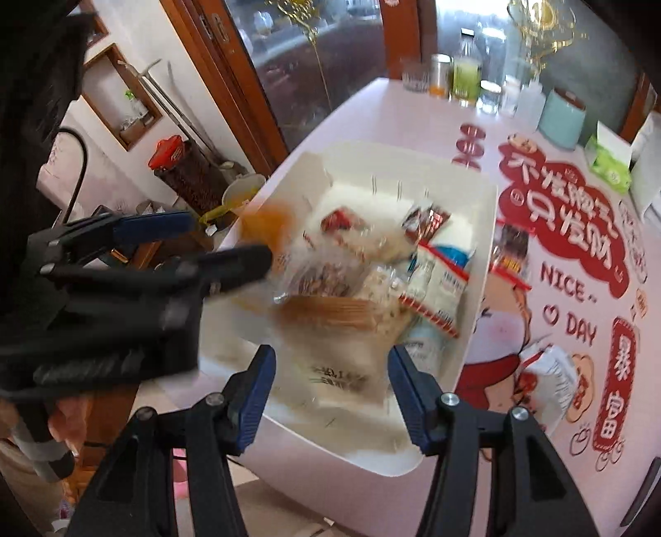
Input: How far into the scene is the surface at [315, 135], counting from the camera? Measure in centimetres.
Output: 44.6 cm from the camera.
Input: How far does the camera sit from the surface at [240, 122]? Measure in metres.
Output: The depth is 0.940 m.
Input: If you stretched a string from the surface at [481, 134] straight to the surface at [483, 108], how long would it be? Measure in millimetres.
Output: About 137 mm, straight-line.
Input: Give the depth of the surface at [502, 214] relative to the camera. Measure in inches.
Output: Roughly 11.9 in.
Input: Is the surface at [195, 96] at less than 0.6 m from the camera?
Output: No
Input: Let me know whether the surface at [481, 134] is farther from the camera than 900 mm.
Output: No
